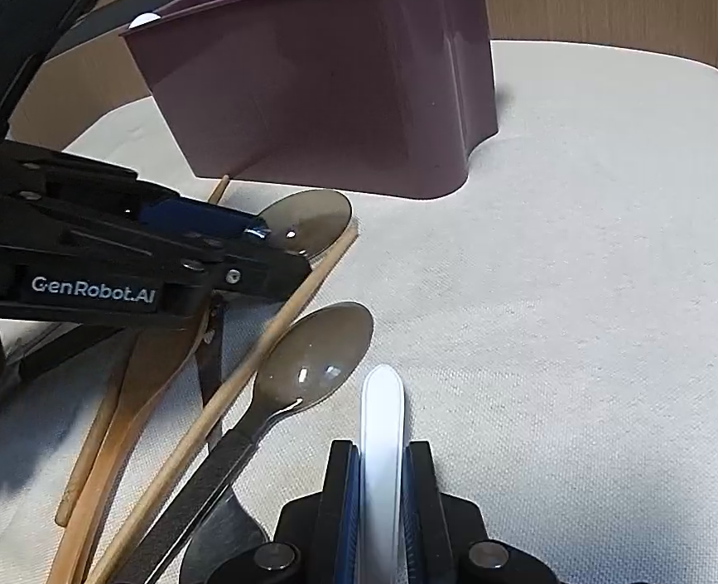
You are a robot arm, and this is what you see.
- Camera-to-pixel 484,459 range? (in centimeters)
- roughly 13.0 centimeters
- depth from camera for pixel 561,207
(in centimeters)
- roughly 19.7 centimeters
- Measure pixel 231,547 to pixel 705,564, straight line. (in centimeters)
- roughly 12.4 centimeters
